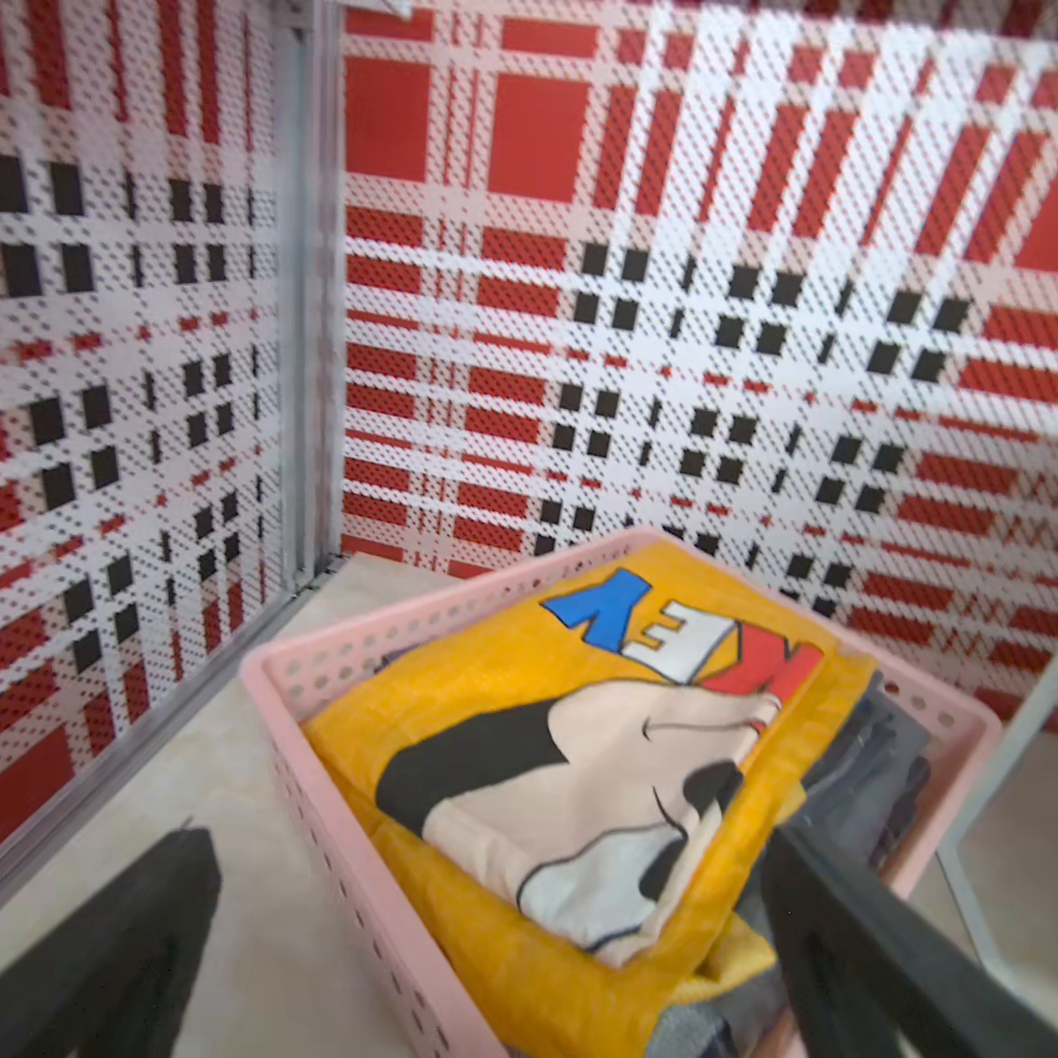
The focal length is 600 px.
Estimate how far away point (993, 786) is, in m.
0.33
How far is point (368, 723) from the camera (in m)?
0.29
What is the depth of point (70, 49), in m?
0.28
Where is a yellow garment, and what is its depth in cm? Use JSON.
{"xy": [563, 1008], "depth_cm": 19.2}
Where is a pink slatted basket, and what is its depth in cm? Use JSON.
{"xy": [305, 670], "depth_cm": 31.9}
